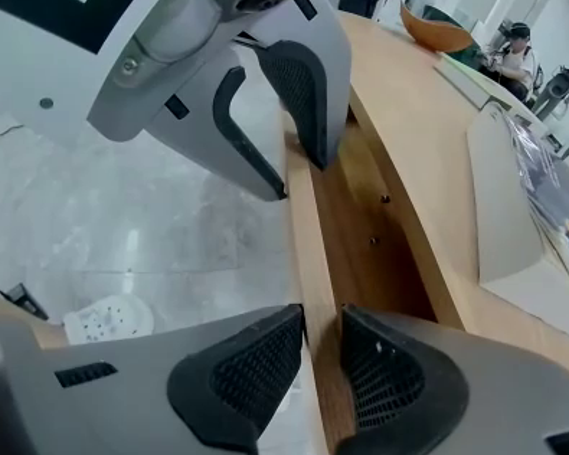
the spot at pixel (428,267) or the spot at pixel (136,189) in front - the spot at pixel (428,267)
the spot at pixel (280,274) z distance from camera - 53.5 cm
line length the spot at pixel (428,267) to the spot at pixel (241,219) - 53.1 cm
